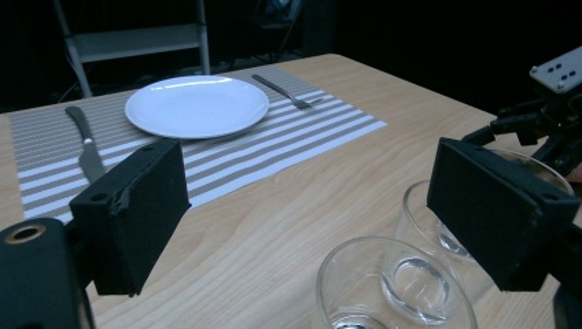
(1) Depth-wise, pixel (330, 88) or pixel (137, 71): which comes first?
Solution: pixel (330, 88)
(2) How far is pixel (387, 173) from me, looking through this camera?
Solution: 36.2 centimetres
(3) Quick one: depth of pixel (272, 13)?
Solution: 209.3 centimetres
